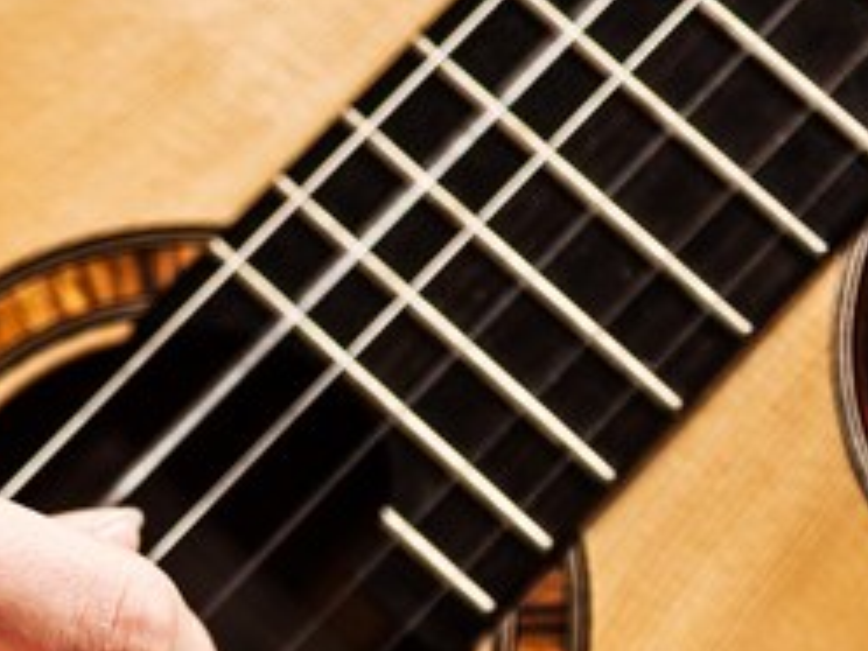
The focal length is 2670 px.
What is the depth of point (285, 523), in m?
0.359
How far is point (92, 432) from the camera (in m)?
0.356
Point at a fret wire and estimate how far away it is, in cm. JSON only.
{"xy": [516, 260], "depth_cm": 35.2}
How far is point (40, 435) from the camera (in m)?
0.359
